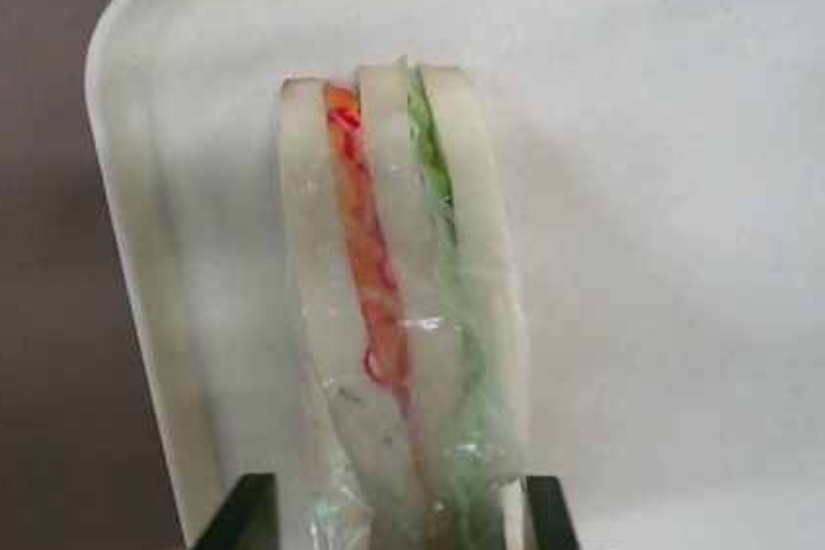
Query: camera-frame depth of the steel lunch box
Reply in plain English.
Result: This photo doesn't show any steel lunch box.
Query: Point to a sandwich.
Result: (404, 357)
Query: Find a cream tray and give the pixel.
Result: (804, 180)
